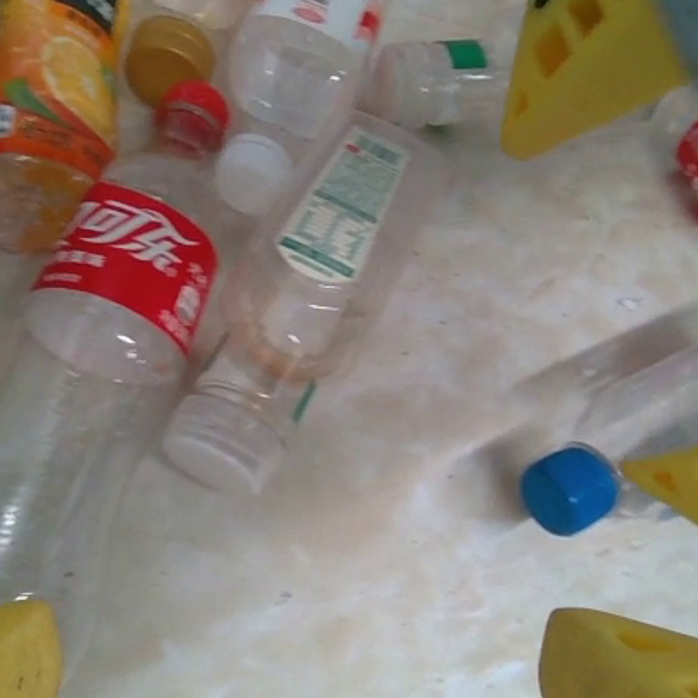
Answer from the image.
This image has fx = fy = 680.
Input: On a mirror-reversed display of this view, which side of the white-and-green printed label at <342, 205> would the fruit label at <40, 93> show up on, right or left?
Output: right
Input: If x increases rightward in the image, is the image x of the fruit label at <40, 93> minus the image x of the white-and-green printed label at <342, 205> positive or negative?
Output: negative
